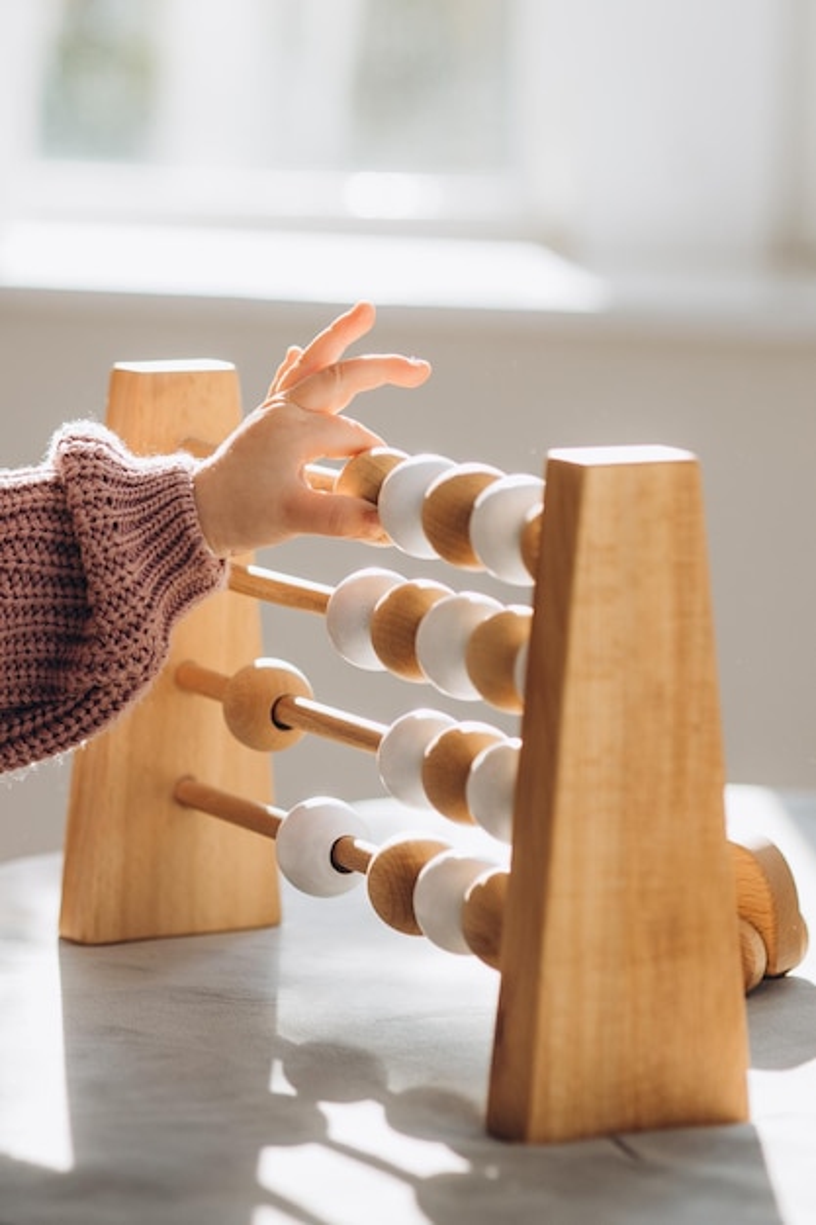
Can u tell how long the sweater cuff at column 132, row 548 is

roughly 9.3 centimeters

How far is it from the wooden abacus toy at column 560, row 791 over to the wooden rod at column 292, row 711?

roughly 26.0 centimeters

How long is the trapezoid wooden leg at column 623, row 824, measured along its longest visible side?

roughly 22.2 centimeters

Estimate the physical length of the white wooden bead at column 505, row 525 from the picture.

roughly 3.5 centimeters

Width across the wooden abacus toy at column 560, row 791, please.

roughly 28.6 centimeters

